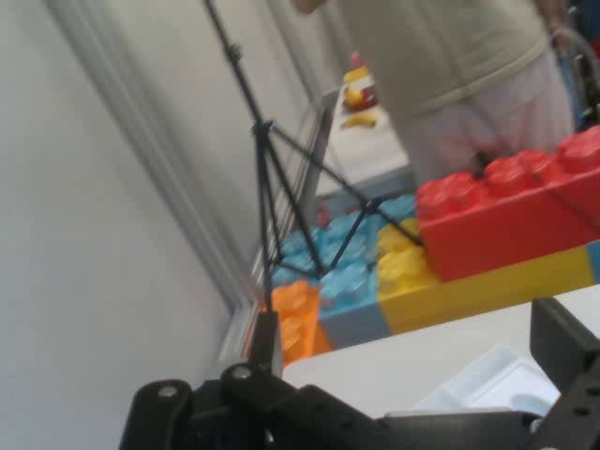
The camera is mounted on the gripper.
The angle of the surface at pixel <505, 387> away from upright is 85°.
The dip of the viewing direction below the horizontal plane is 23°.
